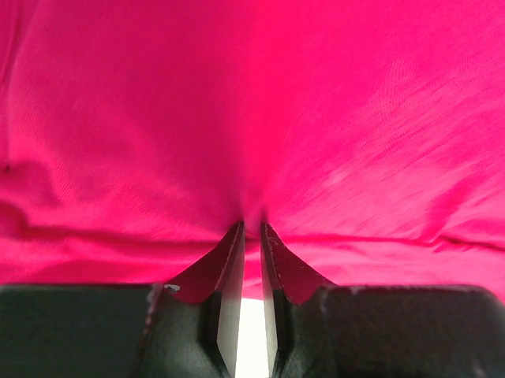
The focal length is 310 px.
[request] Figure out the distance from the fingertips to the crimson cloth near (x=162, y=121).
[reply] 6.7 cm
